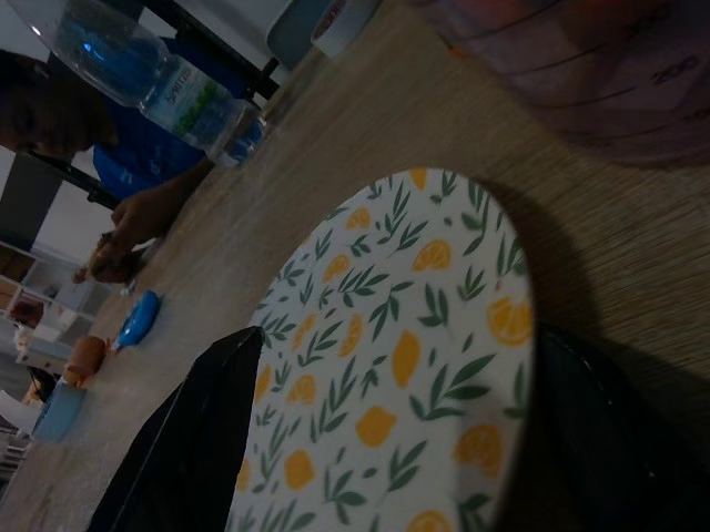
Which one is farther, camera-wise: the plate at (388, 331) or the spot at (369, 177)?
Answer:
the spot at (369, 177)
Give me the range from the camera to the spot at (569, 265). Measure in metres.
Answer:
around 0.122 m
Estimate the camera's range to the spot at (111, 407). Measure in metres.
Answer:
around 0.461 m
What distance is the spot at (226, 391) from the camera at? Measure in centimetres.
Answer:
around 8.5 cm
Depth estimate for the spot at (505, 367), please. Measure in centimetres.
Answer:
around 10.2 cm
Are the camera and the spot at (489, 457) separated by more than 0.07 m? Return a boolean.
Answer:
true
